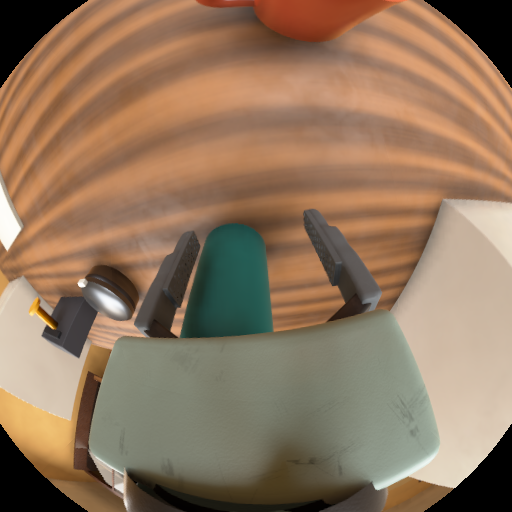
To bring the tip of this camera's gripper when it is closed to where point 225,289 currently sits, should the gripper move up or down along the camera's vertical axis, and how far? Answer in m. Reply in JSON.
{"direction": "down", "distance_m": 0.042}

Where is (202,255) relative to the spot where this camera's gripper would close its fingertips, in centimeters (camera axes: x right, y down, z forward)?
(-4.3, 2.0, 2.7)

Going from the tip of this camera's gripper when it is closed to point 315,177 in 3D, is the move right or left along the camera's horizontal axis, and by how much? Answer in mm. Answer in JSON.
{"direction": "right", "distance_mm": 58}

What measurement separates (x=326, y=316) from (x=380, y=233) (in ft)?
0.602

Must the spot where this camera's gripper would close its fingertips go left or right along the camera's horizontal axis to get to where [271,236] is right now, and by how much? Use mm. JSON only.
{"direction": "right", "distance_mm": 21}

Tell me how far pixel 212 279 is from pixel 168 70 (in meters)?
0.173

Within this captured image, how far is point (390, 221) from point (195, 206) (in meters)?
0.219

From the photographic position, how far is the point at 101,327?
1.229 feet

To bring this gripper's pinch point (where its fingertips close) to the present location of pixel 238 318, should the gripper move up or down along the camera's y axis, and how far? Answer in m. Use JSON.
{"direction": "down", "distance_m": 0.056}

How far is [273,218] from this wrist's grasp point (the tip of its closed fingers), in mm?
52

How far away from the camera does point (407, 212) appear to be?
6.60 inches

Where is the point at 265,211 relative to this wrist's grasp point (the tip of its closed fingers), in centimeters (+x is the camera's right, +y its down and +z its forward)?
(1.4, -2.2, 3.8)

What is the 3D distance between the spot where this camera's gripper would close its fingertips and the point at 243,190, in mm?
46

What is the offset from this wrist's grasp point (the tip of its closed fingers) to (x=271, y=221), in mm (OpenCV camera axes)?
(20, -14, 46)

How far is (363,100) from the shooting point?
97mm

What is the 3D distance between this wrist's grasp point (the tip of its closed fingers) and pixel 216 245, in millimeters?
38

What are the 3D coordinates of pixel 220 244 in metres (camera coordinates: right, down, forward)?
(-0.030, -0.010, 0.155)

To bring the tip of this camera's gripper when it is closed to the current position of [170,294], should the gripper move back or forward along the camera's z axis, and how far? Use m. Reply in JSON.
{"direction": "back", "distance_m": 0.047}

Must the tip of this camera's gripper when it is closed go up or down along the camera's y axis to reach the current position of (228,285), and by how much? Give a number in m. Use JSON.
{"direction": "down", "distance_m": 0.040}

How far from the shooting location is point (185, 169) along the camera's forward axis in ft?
0.462
